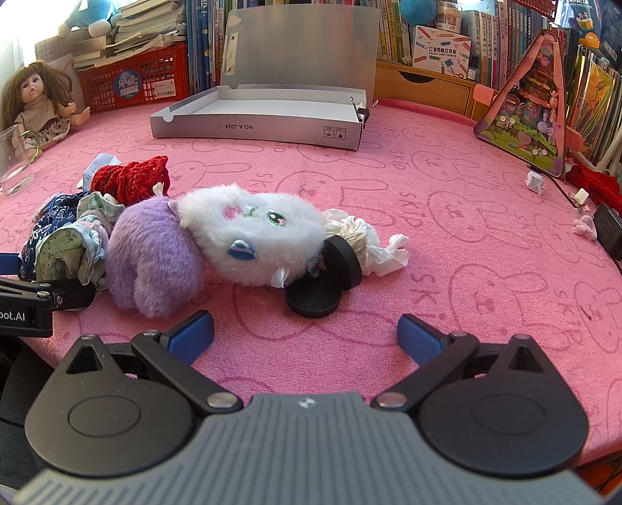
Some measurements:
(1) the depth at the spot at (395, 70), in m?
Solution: about 0.488 meters
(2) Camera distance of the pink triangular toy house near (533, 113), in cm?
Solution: about 34.1 centimeters
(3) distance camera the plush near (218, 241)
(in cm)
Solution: about 14.3 centimeters
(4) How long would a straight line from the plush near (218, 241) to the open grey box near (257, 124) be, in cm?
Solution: about 24.1 centimeters
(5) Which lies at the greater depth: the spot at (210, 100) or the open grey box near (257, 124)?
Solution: the spot at (210, 100)
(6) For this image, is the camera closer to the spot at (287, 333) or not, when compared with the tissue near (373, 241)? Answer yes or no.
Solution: yes
